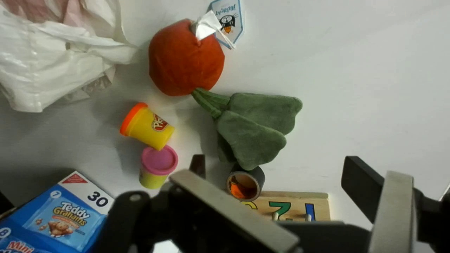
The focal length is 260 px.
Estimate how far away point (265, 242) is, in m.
0.071
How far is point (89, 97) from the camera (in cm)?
39.1
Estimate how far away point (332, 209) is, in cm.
32.8
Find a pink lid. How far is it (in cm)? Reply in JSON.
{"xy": [160, 165], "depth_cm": 35.0}
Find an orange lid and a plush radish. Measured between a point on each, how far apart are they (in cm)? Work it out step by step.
Orange lid: at (133, 118), depth ≈ 32.1 cm
Plush radish: at (186, 59), depth ≈ 24.0 cm
Difference across the image ≈ 9.4 cm
Depth difference = 32.1 - 24.0 = 8.1 cm
Total distance = √(difference across the image² + depth difference²) = √(9.4² + 8.1²) = 12.4 cm
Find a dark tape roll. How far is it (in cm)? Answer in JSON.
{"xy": [246, 184], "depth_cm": 35.2}
